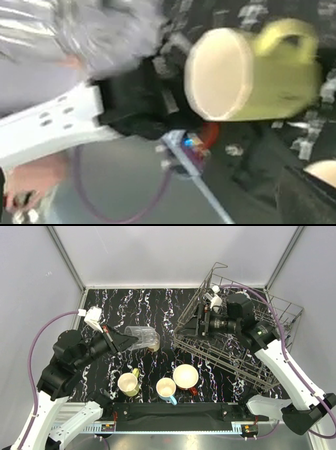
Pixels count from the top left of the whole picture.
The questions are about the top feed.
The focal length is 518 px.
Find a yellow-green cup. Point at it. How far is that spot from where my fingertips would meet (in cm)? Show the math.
Where the fingertips would meet: pixel (138, 174), depth ≈ 14.9 cm
Yellow-green cup: pixel (252, 73), depth ≈ 43.7 cm
Forward = object depth − fingertip depth = 43.7 − 14.9 = 28.8 cm
Right of the fingertips ≈ 9.3 cm
Down from the fingertips ≈ -4.8 cm
Straight-line distance = √(forward² + right² + down²) = √(28.8² + 9.3² + (-4.8)²) = 30.6 cm
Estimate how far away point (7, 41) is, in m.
0.238
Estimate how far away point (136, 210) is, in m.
0.770
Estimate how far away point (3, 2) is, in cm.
22.7
